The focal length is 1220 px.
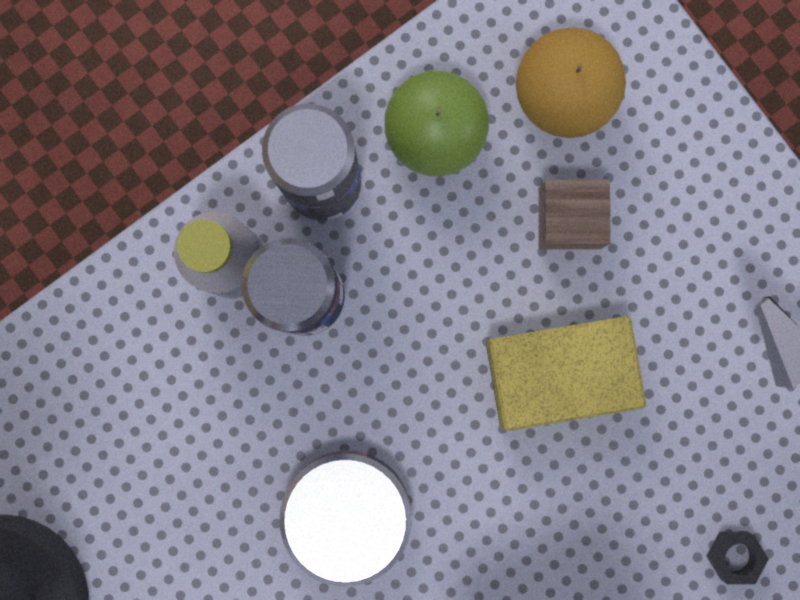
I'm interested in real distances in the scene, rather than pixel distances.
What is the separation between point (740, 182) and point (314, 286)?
31.9cm

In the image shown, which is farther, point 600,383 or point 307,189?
point 600,383

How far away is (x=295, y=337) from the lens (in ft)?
2.685

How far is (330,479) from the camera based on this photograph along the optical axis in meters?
0.779

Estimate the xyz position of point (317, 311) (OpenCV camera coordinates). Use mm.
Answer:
(-46, 6, 685)

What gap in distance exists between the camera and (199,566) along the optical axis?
81.1 cm

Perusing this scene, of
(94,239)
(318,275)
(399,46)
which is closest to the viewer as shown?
(318,275)

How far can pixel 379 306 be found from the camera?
0.819 meters

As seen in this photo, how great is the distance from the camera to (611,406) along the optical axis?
30.62 inches

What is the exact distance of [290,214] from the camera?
0.822 meters

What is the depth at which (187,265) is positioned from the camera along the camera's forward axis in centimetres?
69.2

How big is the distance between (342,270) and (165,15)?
0.893 meters

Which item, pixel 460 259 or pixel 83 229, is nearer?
pixel 460 259

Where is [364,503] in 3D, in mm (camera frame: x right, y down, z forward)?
(-23, 130, 778)

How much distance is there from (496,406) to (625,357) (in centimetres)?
9.4

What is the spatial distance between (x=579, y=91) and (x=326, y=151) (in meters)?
0.176

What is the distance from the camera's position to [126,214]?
1583 mm

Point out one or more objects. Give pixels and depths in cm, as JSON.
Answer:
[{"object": "can", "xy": [313, 161], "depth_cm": 68.9}, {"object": "block", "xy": [574, 214], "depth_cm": 78.1}]
